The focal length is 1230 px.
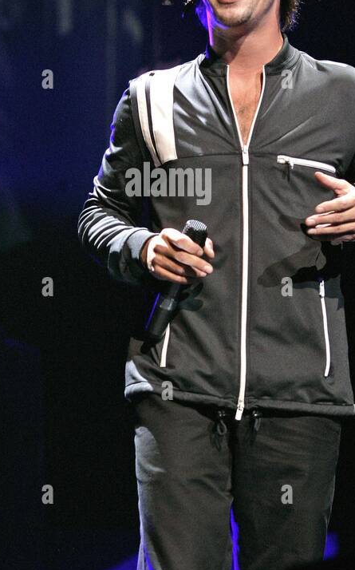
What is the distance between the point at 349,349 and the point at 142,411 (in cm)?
92

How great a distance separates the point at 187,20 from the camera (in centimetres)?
392

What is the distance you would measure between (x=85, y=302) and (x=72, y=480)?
56 cm

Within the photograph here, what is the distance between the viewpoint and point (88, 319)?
393 centimetres

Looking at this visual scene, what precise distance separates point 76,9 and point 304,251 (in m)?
1.25

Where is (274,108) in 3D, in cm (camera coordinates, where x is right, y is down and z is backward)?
(26, -46, -323)

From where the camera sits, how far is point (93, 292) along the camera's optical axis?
12.9ft

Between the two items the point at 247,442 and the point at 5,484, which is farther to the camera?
the point at 5,484

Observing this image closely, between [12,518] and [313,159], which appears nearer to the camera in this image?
[313,159]

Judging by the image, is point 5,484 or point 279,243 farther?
point 5,484

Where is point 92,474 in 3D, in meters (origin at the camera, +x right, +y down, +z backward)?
(-0.27, 0.60, -3.94)

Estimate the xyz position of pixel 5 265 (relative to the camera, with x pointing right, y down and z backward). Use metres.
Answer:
(-0.55, -0.06, -3.92)

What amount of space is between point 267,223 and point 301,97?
0.36m

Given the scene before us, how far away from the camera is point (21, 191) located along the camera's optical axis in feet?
12.9

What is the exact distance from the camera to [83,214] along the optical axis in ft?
11.0

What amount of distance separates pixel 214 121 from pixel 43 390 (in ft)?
3.81

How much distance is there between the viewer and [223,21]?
10.6 feet

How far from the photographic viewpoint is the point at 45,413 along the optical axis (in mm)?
3939

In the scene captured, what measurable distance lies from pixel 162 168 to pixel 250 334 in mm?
508

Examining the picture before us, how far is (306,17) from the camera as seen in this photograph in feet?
12.5

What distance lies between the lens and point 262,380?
3077 millimetres
